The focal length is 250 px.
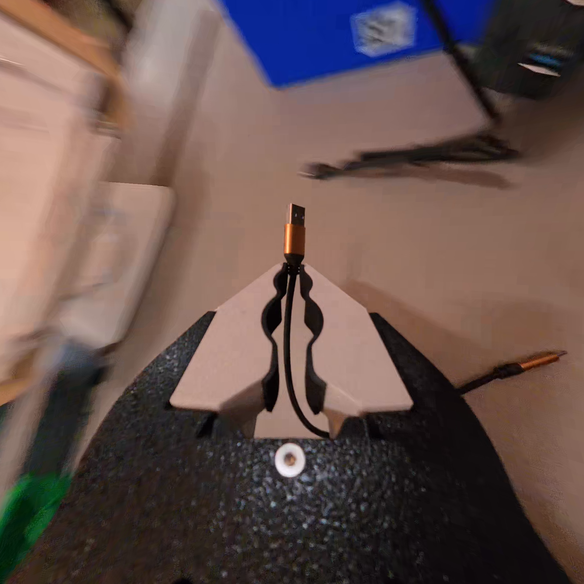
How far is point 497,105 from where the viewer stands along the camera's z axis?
0.661 feet

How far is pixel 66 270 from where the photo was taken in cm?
20.8

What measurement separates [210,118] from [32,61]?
6.84 inches

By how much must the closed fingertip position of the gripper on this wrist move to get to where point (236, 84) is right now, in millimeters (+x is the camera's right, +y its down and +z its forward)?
(-74, -262, 174)

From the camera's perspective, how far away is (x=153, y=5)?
456 millimetres

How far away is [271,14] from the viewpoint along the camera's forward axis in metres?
0.219

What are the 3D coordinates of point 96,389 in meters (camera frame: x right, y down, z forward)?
(-0.245, 0.122, 0.307)

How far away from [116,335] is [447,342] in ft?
1.175

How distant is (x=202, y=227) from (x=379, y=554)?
30.9 centimetres

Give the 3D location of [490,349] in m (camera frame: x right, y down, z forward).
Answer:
(0.137, 0.039, 0.169)

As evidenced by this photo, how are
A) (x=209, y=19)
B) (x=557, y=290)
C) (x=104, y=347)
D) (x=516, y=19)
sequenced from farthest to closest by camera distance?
(x=209, y=19), (x=104, y=347), (x=557, y=290), (x=516, y=19)

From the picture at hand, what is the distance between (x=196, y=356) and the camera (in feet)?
0.255

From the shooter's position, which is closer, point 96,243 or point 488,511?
point 488,511

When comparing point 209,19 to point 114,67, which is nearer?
point 114,67

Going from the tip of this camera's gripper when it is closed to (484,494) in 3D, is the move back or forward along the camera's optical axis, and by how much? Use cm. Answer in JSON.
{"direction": "back", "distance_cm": 10.4}

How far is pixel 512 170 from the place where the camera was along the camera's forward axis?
18.8 cm

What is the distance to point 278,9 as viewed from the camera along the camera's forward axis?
21.5 cm

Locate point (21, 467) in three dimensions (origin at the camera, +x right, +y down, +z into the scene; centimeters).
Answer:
(-36.2, 23.5, 32.8)

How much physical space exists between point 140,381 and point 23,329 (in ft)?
0.687

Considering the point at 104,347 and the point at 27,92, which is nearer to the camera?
the point at 27,92

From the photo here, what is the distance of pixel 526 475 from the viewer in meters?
0.149

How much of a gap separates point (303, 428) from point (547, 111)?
31.3cm

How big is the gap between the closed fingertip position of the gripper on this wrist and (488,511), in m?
0.126

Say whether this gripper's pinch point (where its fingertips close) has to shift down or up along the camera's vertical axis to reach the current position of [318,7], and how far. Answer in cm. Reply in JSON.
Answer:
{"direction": "up", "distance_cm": 22.9}

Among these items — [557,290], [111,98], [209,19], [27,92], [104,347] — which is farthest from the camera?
[209,19]

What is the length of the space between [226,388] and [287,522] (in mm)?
34

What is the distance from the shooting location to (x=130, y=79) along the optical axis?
434 mm
